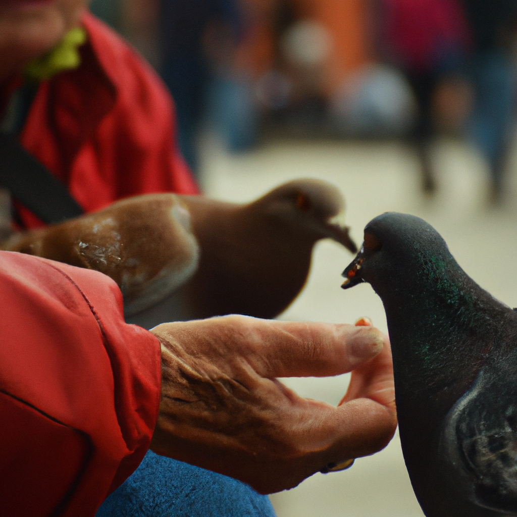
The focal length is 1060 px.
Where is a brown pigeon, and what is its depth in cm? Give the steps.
Position in the image: (253, 252)
Endpoints: (142, 325), (340, 193)
Size in the image = sqrt((340 - 142)^2 + (325 - 193)^2) = 238 px
True size ≈ 15.0 cm
Distance from the camera = focal length * true size / size in the image = 1060 * 15.0 / 238 = 66.8 cm
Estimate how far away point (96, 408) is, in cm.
49.6
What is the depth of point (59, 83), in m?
0.83
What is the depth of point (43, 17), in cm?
70.6
